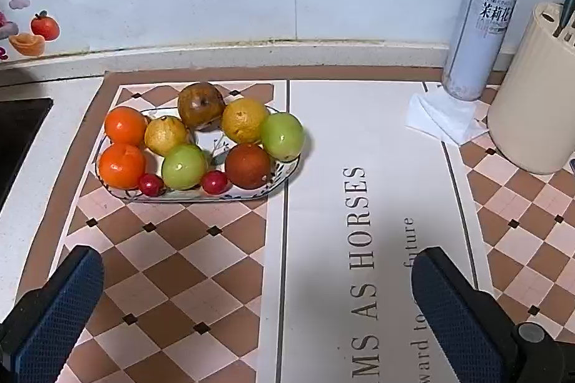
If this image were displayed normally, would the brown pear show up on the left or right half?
left
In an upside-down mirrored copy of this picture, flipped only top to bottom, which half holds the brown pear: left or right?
left
